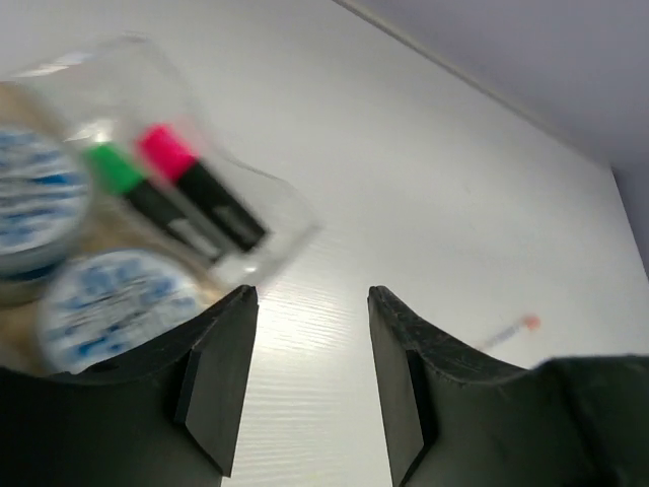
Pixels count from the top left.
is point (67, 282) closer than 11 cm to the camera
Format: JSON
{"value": false}
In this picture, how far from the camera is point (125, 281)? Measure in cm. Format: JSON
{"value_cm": 17.1}
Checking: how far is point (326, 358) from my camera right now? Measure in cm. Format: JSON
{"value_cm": 29.5}
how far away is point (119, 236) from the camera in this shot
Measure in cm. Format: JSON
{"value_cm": 19.8}
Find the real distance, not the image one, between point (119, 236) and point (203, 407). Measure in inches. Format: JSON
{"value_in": 5.5}
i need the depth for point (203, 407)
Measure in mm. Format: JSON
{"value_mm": 88}
